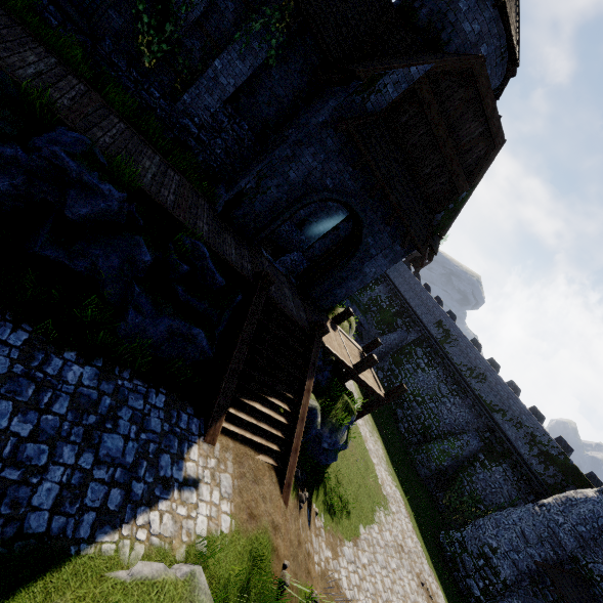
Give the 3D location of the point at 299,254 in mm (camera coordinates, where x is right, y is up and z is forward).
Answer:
(-101, 2392, 16646)

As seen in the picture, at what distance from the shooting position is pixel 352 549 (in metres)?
13.0

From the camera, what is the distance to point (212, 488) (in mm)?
6726

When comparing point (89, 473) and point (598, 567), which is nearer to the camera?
point (89, 473)

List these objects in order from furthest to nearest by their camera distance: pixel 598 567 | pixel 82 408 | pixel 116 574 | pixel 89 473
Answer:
pixel 598 567 > pixel 82 408 > pixel 89 473 > pixel 116 574

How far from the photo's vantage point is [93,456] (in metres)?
5.14

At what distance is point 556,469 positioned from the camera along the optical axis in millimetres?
23935

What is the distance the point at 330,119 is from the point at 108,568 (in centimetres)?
1118

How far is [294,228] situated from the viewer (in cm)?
2091

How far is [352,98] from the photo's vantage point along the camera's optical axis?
31.6 ft

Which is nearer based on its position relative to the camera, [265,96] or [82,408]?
[82,408]

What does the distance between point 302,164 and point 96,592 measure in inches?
419

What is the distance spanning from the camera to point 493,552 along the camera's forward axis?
20681 mm

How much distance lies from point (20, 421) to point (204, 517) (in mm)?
3591

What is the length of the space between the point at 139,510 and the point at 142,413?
172cm

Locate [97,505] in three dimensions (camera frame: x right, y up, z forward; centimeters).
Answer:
(-303, -303, 478)

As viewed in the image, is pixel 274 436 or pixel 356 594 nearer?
pixel 274 436

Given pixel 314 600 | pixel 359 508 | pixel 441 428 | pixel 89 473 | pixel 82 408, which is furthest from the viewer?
pixel 441 428

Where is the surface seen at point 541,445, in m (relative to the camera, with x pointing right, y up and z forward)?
(18.17, -10.94, 25.19)

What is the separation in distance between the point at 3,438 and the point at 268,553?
19.3ft

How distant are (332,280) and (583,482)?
2428 centimetres

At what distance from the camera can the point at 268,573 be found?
23.5 feet

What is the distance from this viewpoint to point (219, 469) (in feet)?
23.6
